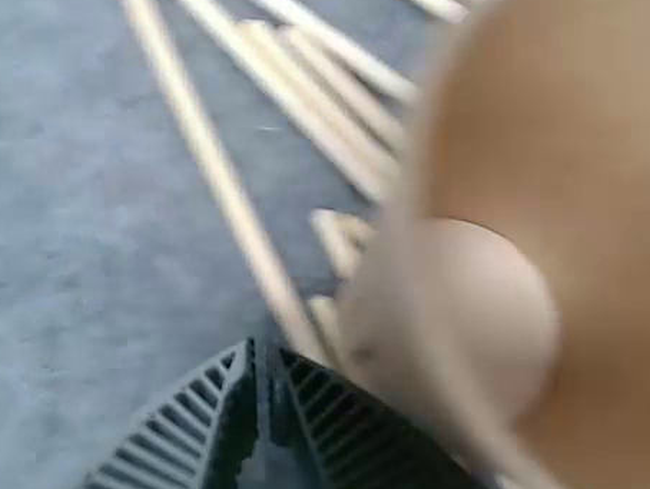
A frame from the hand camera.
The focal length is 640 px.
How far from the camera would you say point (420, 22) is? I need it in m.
about 0.186 metres
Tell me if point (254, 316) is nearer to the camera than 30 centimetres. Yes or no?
yes
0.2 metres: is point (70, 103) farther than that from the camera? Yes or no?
no
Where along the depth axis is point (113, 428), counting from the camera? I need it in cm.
about 14.4 centimetres
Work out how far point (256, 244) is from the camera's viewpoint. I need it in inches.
about 6.2 inches
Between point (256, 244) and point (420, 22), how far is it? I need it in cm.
about 8.2 centimetres
